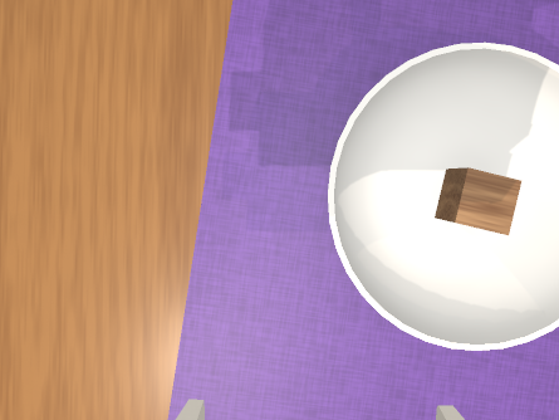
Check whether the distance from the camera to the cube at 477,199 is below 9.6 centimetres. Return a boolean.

false

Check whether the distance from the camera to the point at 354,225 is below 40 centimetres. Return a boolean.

true

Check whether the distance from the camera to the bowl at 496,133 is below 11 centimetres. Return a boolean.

false

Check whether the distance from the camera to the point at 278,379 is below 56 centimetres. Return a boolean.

true

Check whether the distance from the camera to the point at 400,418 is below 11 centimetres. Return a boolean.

false

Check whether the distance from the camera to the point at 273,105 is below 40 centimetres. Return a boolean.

true

